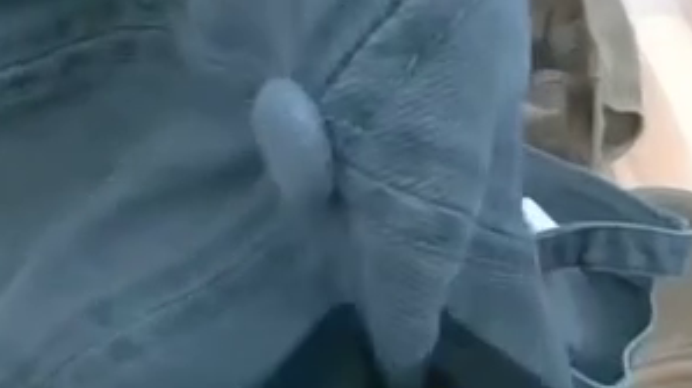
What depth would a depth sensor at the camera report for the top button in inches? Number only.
3.6

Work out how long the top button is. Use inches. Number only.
0.7

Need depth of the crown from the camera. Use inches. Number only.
4.5

